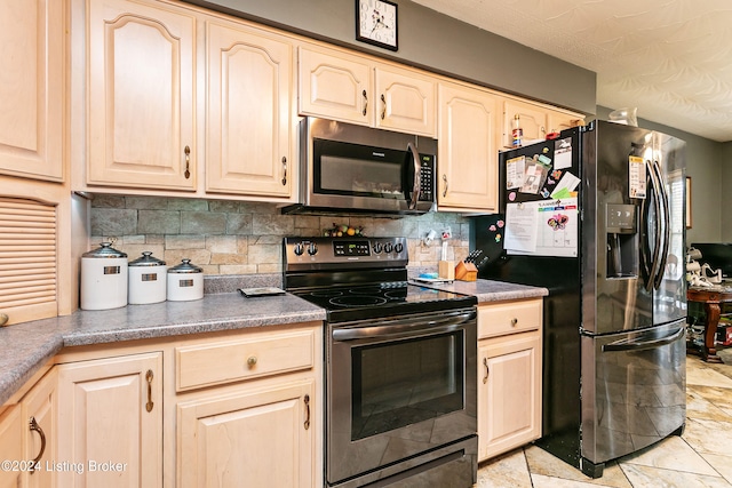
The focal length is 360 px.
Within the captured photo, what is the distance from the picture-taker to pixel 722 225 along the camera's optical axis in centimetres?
474

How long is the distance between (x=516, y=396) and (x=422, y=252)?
102 centimetres

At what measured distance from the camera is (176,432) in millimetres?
1227

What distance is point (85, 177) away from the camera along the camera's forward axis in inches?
53.7

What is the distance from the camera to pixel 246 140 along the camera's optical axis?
1.63m

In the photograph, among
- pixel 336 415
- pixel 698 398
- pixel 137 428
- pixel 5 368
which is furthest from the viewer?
pixel 698 398

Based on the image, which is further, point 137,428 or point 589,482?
point 589,482

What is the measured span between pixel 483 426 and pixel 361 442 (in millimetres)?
730

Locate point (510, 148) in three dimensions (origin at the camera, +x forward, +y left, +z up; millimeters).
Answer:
(2357, -935, 621)

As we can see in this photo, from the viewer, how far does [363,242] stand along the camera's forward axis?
216cm

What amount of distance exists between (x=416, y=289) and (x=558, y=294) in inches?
30.3

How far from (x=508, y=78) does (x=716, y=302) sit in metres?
3.01

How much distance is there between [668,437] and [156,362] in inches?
111

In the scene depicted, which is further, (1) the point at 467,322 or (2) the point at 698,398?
(2) the point at 698,398

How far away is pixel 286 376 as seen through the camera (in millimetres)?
1392

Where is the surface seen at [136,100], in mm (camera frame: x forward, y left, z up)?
(1433, 901, 566)

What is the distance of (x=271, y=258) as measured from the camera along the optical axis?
6.54 feet

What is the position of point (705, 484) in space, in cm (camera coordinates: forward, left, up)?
(179, -166, -118)

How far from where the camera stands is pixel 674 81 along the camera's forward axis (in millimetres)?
2965

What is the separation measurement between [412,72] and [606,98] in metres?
2.45

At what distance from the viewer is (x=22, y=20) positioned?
1148 mm

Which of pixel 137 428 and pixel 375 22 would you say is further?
pixel 375 22

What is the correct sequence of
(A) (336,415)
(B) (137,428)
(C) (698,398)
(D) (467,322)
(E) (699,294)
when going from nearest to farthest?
(B) (137,428)
(A) (336,415)
(D) (467,322)
(C) (698,398)
(E) (699,294)
